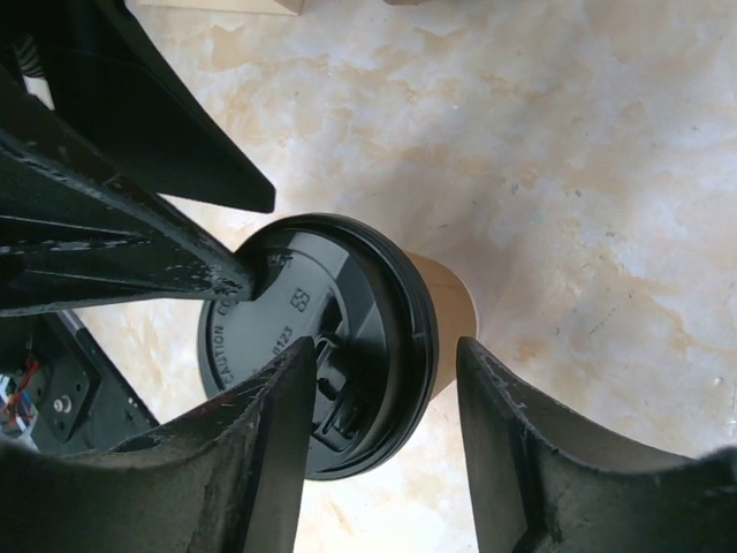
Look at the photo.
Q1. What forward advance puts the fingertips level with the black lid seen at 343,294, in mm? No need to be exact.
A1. 14 millimeters

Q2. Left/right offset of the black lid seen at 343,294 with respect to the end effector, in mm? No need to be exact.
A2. left 13 millimeters

